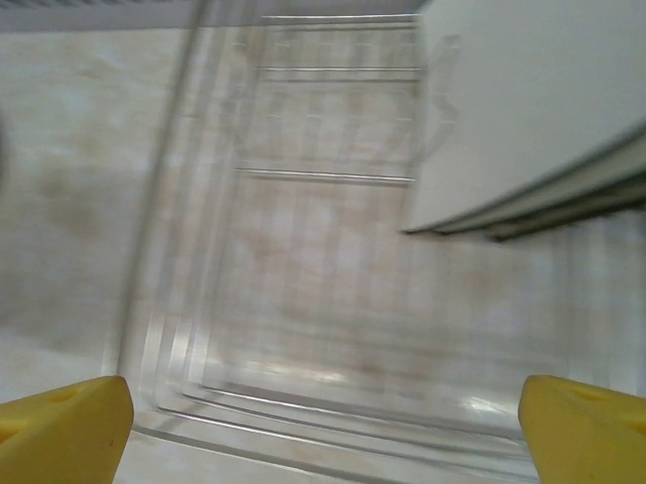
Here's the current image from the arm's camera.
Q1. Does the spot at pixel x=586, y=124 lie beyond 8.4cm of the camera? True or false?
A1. True.

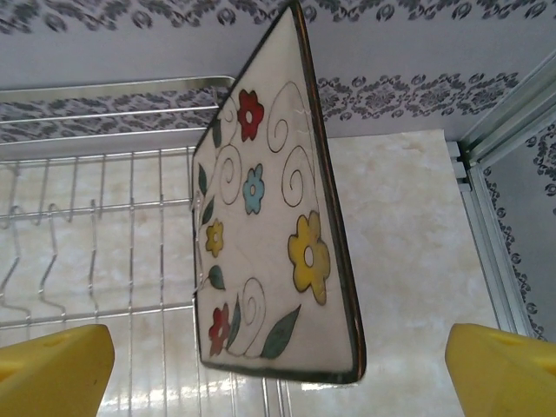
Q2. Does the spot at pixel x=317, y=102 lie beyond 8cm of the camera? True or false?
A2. True.

